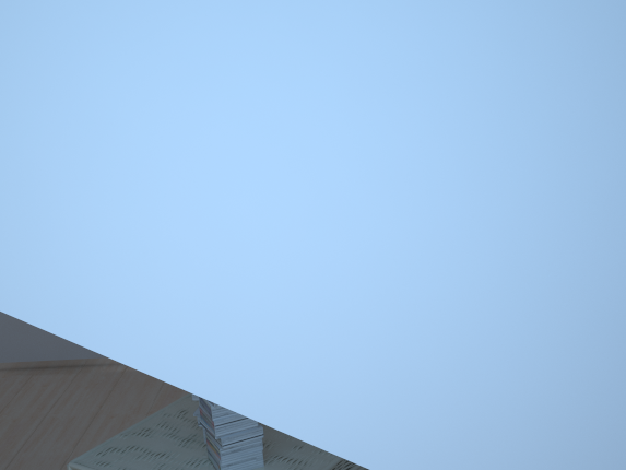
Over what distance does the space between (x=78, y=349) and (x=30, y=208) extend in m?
4.84

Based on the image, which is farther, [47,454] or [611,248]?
[47,454]

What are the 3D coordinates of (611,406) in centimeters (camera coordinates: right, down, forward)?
(12, 7, 40)

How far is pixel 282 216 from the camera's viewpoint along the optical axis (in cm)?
39

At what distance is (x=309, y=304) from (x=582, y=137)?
0.40ft

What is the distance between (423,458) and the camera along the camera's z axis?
410 mm

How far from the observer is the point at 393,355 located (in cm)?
40

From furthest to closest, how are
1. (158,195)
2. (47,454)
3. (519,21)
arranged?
(47,454) → (158,195) → (519,21)

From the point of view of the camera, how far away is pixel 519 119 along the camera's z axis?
372mm

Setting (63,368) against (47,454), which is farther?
(63,368)

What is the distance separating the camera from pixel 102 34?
0.37 metres

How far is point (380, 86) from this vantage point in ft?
1.22

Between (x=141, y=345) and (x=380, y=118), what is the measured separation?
0.45 ft

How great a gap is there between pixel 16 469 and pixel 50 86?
12.8 feet

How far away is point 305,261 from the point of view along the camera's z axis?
391 millimetres

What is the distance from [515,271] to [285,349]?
10cm

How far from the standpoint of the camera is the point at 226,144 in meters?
0.38

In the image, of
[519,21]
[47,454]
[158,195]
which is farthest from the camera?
[47,454]

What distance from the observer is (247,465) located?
2.75 meters

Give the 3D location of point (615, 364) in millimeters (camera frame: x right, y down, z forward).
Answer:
(121, 52, 394)

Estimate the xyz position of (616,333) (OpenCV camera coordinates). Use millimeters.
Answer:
(120, 39, 390)

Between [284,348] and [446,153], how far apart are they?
0.10m
